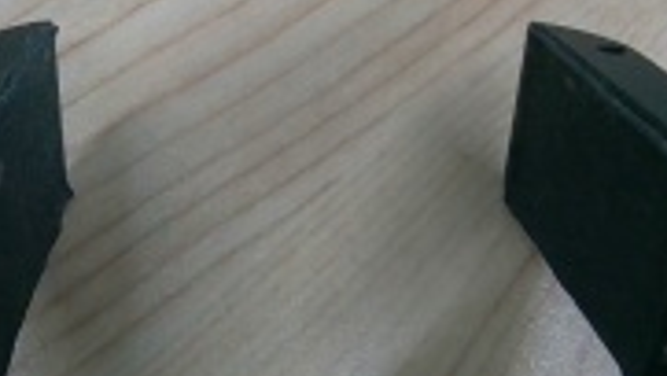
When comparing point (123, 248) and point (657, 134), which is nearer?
point (657, 134)

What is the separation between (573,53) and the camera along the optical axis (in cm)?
8.9

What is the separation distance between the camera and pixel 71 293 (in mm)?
99

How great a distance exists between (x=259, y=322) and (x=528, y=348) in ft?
0.109

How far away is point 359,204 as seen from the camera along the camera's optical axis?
0.355 ft

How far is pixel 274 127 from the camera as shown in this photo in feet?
0.362

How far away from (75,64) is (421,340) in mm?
60

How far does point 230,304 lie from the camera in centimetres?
10.1

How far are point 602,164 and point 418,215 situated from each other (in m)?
0.029

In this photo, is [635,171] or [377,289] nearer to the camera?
[635,171]

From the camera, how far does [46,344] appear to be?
0.317 ft

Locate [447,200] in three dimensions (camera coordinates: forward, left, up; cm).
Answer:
(11.0, -1.5, -0.1)

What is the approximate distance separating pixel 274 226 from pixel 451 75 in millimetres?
34

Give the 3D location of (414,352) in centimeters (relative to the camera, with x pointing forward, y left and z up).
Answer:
(10.2, -0.9, -2.0)

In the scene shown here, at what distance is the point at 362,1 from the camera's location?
11.9 cm

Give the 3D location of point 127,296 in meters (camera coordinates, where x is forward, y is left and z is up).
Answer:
(0.100, 0.026, -0.014)

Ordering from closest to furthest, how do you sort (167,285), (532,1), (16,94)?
1. (16,94)
2. (167,285)
3. (532,1)

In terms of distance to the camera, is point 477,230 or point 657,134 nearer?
point 657,134

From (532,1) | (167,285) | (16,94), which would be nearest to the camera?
(16,94)

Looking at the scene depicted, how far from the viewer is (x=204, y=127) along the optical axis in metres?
0.109

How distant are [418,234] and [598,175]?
0.028 metres

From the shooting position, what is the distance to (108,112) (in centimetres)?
10.8
